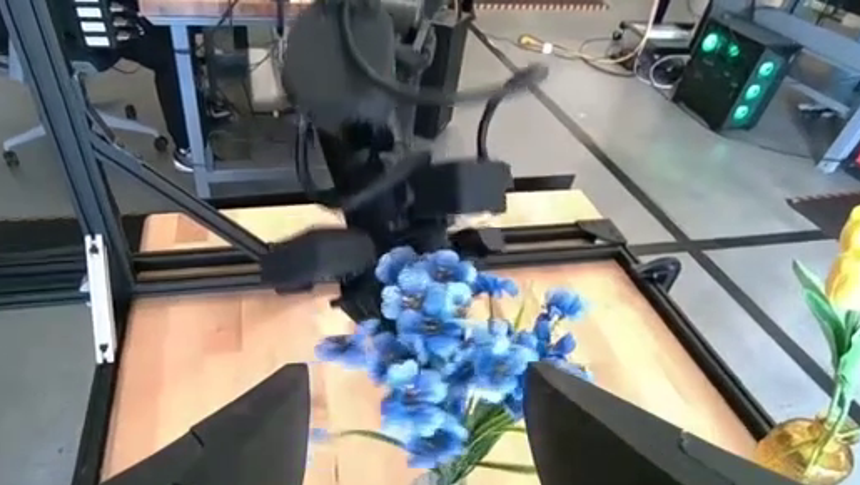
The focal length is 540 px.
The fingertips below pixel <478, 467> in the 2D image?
no
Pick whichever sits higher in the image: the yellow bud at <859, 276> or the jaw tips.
the yellow bud at <859, 276>
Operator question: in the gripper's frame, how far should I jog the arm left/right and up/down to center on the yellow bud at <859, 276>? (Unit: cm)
33.8 centimeters to the right, then 6.3 centimeters down
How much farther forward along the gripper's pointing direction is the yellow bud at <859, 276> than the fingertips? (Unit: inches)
10.5 inches
